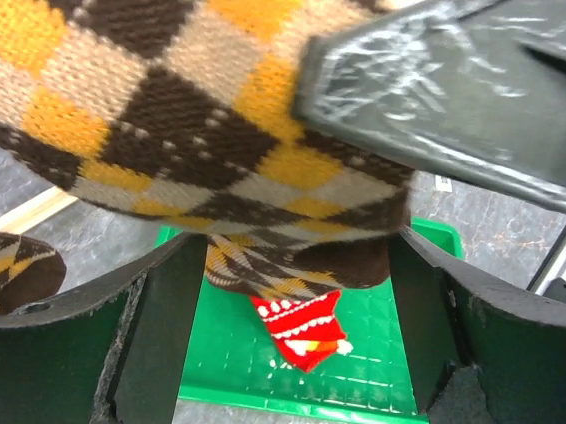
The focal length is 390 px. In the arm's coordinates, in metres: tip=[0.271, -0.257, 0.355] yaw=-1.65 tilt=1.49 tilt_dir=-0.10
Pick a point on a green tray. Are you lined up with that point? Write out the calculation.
Green tray: at (233, 368)
Spot straight below the gripper: (231, 378)
Offset right in the image ≈ 0.001 m
Offset up in the image ≈ 0.010 m
Image right, in the arm's axes = (cos(yaw), sin(yaw)) = (cos(-1.65), sin(-1.65)) = (-0.079, -0.997)
Image up, in the arm's axes = (-sin(yaw), cos(yaw)) = (0.997, -0.079)
Move = offset right * image right + offset up * image up = 0.001 * (-0.079, -0.997) + 0.010 * (0.997, -0.079) = (0.010, -0.002) m
New position = tip + move = (0.271, -0.257) + (0.010, -0.002) = (0.281, -0.259) m
Length of the move = sqrt(0.010^2 + (-0.002)^2) = 0.010 m
Lined up (within 0.02 m)? 0.010 < 0.02, so yes
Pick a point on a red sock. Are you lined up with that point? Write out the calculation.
Red sock: at (305, 329)
Spot straight below the gripper: (231, 378)
Offset right in the image ≈ 0.075 m
Offset up in the image ≈ 0.048 m
Image right, in the arm's axes = (cos(yaw), sin(yaw)) = (cos(-1.65), sin(-1.65)) = (-0.079, -0.997)
Image up, in the arm's axes = (-sin(yaw), cos(yaw)) = (0.997, -0.079)
Move = offset right * image right + offset up * image up = 0.075 * (-0.079, -0.997) + 0.048 * (0.997, -0.079) = (0.042, -0.079) m
New position = tip + move = (0.271, -0.257) + (0.042, -0.079) = (0.313, -0.336) m
Length of the move = sqrt(0.042^2 + (-0.079)^2) = 0.089 m
Lined up (within 0.02 m)? 0.089 >= 0.02, so no
